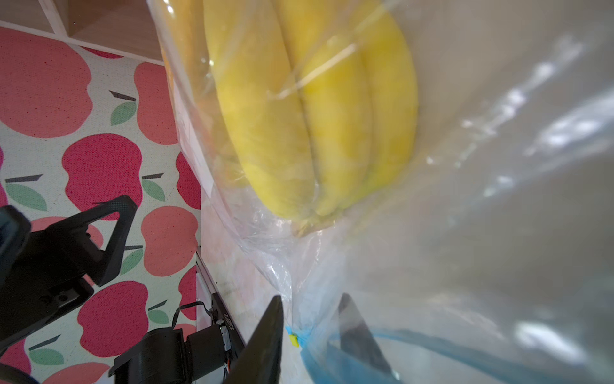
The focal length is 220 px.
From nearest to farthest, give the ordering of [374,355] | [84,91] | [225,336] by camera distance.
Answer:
1. [374,355]
2. [225,336]
3. [84,91]

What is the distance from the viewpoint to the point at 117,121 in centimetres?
49.6

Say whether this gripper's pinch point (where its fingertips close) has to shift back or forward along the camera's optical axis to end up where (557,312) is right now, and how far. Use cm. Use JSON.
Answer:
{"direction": "back", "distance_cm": 2.2}

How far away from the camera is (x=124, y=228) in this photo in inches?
7.17

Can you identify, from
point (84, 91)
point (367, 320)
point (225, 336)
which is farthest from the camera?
point (84, 91)

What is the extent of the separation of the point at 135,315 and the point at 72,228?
56.7cm

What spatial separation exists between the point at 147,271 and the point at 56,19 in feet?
1.70

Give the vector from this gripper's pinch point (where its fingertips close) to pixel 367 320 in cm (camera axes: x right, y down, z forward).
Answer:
(3.8, 3.0, 4.3)

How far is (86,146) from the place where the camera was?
0.47 meters

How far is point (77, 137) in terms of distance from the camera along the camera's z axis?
0.46m

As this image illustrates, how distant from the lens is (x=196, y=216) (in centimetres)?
63.2

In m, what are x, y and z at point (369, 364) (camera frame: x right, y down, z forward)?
(0.018, 0.049, 0.062)

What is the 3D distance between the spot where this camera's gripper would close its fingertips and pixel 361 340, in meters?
0.03

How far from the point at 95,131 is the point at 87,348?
0.49m

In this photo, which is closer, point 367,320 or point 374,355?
point 374,355

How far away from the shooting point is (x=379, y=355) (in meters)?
0.13

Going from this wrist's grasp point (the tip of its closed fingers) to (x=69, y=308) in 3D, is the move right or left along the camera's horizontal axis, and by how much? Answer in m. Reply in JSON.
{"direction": "left", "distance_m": 0.189}

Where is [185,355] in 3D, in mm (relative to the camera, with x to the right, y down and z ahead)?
(-184, 237, 323)

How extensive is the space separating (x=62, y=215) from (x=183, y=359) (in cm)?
41.8

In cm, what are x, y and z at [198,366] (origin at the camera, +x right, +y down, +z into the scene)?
(-16.5, 25.3, 32.4)

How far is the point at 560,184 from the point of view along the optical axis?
0.07 meters

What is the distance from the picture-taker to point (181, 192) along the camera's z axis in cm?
59.8

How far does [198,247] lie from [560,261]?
719 millimetres

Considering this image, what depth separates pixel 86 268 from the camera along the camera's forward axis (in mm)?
177

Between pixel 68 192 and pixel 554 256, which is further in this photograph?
pixel 68 192

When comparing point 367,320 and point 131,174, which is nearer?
point 367,320

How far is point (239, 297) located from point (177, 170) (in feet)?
1.31
